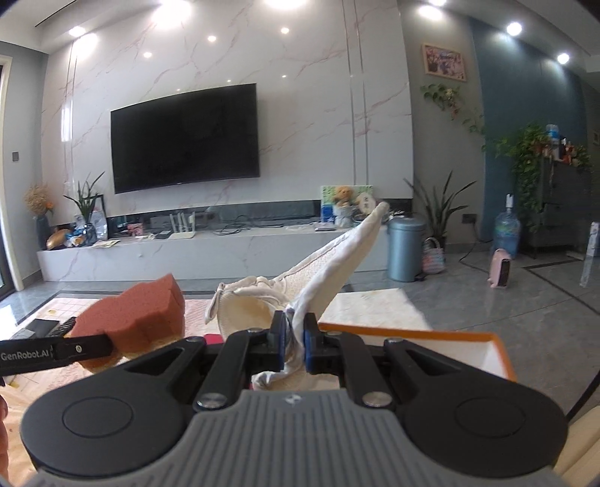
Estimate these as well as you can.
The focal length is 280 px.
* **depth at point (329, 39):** 166.1 centimetres
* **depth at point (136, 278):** 191.4 centimetres
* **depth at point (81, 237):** 186.3 centimetres
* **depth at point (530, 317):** 115.3 centimetres
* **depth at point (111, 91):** 167.6 centimetres
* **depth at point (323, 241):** 188.8 centimetres
